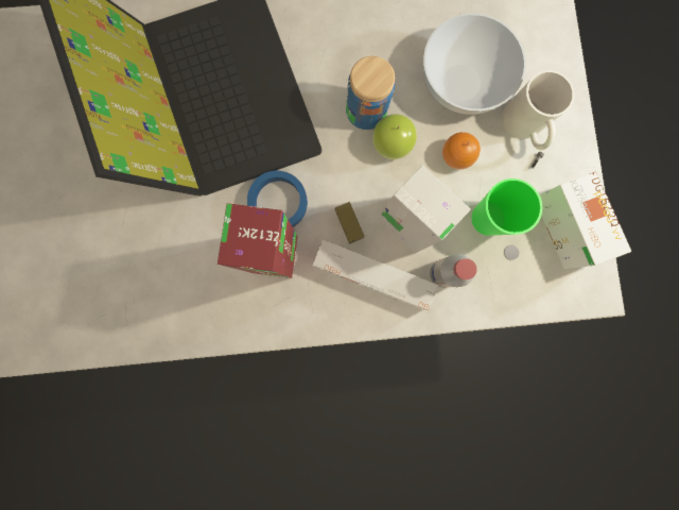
Question: If I'm looking through this camera, how far away is the jar at [369, 91] in inches? Use a full sentence.
Answer: The jar at [369, 91] appears at a camera distance of 22.8 inches.

Question: How far is the box at [582, 223] from where the picture was taken in inches? Use a full sentence.
Answer: The box at [582, 223] lies at roughly 23.5 inches from the camera.

Question: In this picture, how far from the camera is pixel [77, 234] in inches? Use a full sentence.
Answer: Measured from the camera, pixel [77, 234] is 26.1 inches away.

Question: Report the point-to-point distance between the jar at [369, 91] and the box at [582, 223]. [inches] Use a full sentence.
Answer: In the real scene, the jar at [369, 91] and the box at [582, 223] are separated by 14.9 inches, point to point.

Question: Quick one: depth of pixel [571, 163] in inches? Use a full sentence.
Answer: Seen from the camera, pixel [571, 163] lies at a depth of 27.2 inches.

Question: Checking: how far is pixel [195, 465] from my camera right now in inches? Use a full sentence.
Answer: Along the camera's viewing axis, pixel [195, 465] is 49.5 inches out.

Question: Could you figure out which of pixel [222, 32] and pixel [587, 33] is farther away? Use a full sentence.
Answer: For pixel [222, 32] versus pixel [587, 33], the deeper object is pixel [587, 33].

Question: What's the 3D distance pixel [128, 102] to pixel [571, 163] in inches? Use a full sentence.
Answer: The straight-line distance between pixel [128, 102] and pixel [571, 163] is 28.5 inches.

